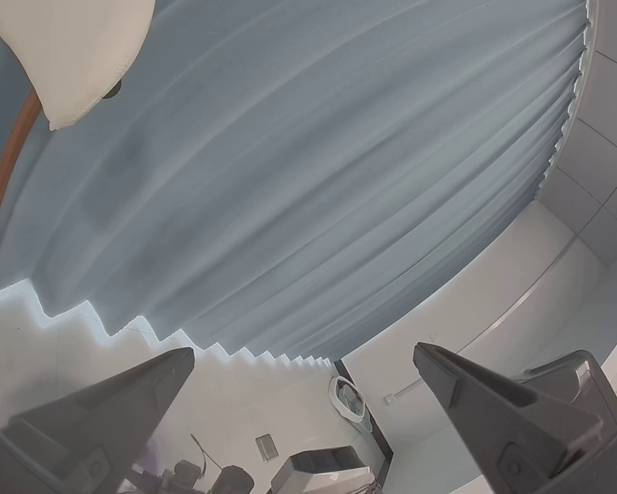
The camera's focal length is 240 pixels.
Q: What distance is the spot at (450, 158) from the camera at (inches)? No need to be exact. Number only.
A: 30
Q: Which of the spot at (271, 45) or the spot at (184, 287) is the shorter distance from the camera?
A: spot at (271, 45)
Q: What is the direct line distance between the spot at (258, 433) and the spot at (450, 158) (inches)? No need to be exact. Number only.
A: 54
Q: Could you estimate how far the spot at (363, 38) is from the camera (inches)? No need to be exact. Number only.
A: 15
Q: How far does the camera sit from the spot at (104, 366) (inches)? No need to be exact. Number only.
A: 21
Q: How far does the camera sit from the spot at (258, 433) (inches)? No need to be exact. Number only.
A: 35
